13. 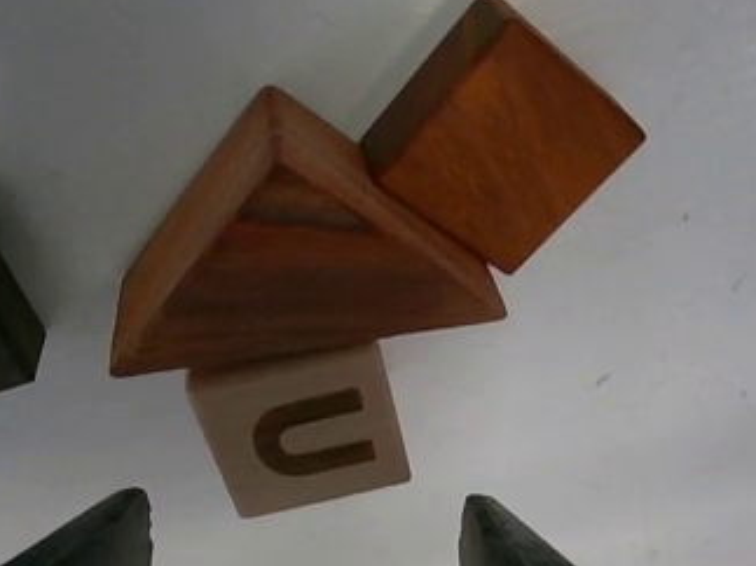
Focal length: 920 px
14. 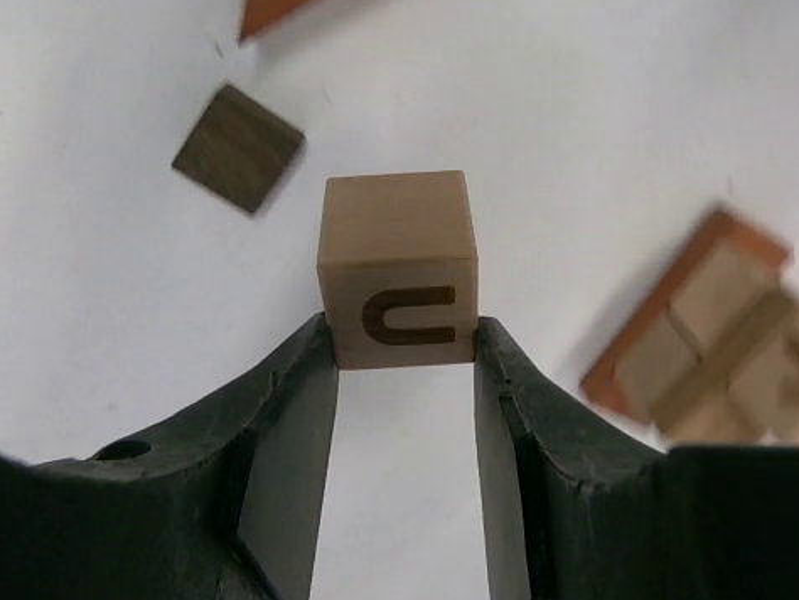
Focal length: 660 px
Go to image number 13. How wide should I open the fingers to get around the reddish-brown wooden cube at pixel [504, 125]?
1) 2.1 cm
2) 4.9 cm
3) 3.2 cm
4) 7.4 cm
3
